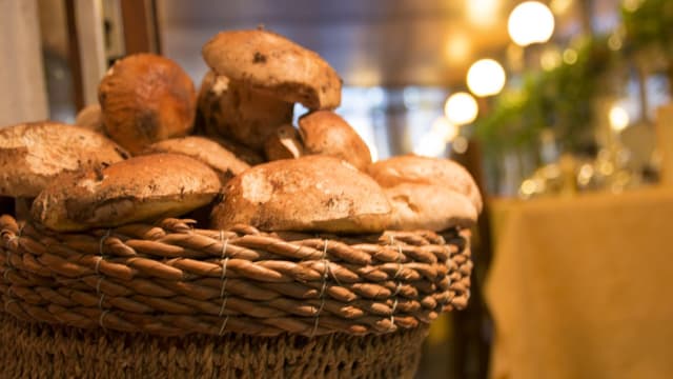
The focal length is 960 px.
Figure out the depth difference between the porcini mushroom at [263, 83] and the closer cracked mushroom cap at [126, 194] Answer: 3.9 inches more distance.
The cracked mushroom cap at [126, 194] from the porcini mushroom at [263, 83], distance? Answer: approx 5.4 inches
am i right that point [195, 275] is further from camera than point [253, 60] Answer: nope
